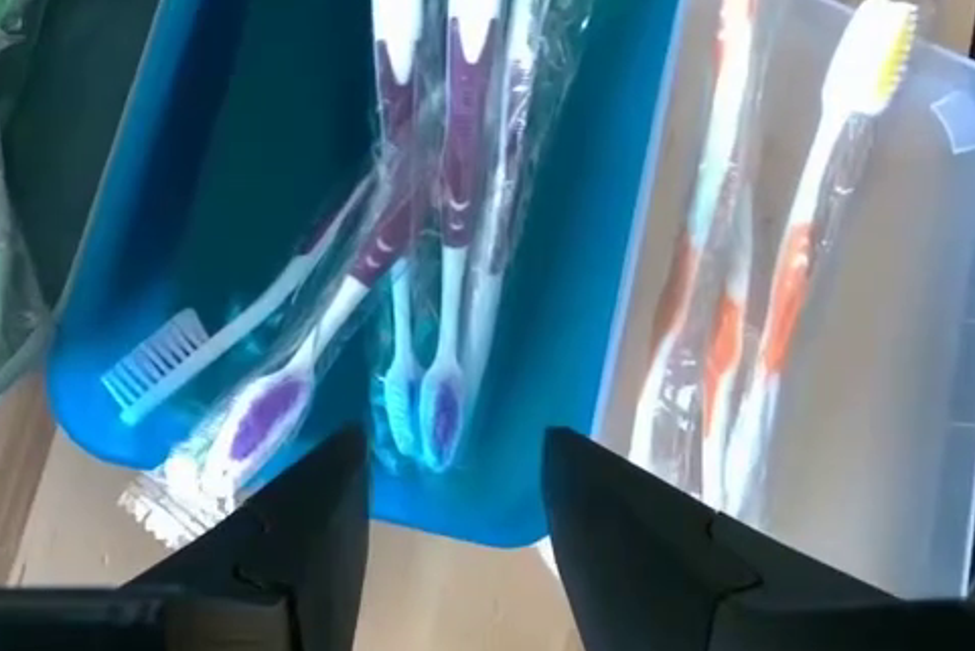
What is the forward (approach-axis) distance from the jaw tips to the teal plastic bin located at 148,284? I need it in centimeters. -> 8.8cm
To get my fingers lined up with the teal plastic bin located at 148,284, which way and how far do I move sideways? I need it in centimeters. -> left: 8.2cm
